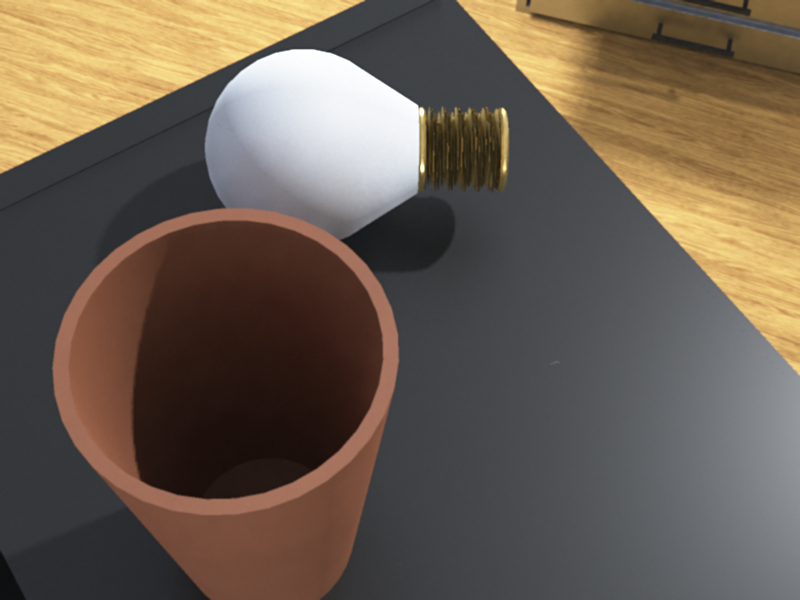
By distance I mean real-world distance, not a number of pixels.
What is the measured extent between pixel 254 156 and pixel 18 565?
12.7 centimetres

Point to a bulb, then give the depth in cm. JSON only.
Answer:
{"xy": [340, 143], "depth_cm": 32.7}

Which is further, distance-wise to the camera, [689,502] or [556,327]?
[556,327]

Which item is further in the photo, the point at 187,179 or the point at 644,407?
the point at 187,179

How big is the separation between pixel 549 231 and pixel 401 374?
0.227 ft

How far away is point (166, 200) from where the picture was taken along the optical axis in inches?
14.89

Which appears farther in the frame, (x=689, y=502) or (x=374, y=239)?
(x=374, y=239)

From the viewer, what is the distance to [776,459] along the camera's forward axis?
33.9 cm

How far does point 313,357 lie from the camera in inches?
11.05

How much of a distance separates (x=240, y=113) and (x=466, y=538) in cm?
13.3

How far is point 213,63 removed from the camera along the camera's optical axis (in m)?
2.016

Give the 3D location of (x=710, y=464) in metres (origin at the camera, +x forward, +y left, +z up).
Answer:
(0.338, -0.088, -0.047)

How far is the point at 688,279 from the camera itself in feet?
1.207

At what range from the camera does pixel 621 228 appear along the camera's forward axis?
377mm

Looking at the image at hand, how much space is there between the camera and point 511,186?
38.4 cm

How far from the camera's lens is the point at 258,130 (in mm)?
327

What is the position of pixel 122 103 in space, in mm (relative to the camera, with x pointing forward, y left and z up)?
(1969, 460, 326)

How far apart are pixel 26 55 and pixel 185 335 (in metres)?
1.887
